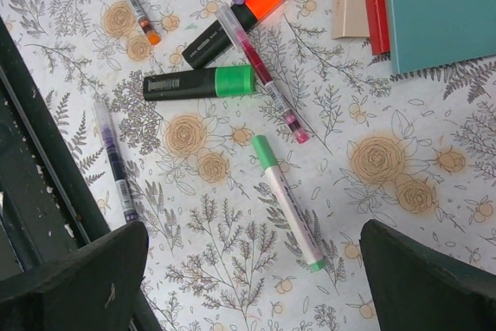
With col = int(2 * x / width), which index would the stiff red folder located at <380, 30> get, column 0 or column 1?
column 1
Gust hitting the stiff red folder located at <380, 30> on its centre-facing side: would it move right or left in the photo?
right
